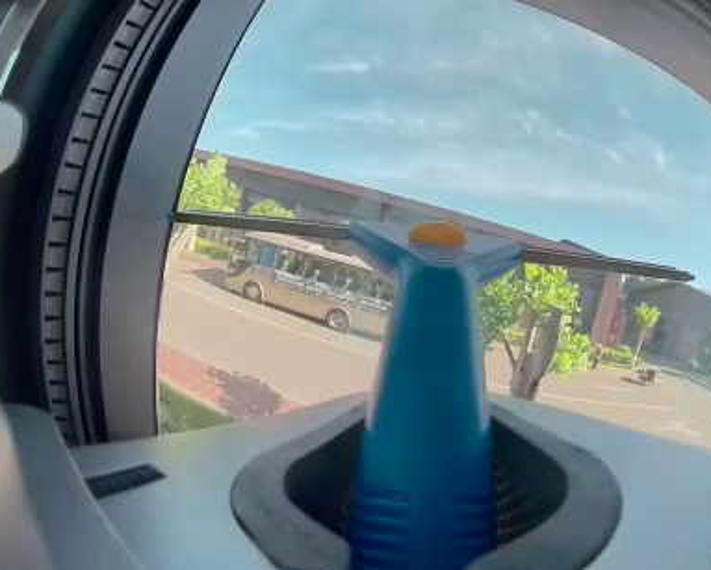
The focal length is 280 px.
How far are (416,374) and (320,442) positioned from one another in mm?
32

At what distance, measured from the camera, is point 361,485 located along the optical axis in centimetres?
7.0

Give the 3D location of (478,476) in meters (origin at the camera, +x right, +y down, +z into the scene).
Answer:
(0.029, 0.052, 0.063)

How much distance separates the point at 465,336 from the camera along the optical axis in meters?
0.083

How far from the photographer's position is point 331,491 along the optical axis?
7.5cm

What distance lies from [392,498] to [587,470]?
48mm

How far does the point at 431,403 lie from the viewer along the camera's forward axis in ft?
0.244

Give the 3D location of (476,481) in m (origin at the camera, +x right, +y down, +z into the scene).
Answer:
(0.029, 0.053, 0.062)

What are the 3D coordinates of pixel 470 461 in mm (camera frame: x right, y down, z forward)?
(28, 48, 65)

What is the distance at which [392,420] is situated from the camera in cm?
7.5

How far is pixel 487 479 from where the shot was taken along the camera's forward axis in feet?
0.205

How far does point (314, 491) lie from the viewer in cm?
6.9

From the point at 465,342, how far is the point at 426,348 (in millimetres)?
12

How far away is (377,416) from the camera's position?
78 mm

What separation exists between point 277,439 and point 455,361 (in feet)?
0.178

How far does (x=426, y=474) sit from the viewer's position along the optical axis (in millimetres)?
66
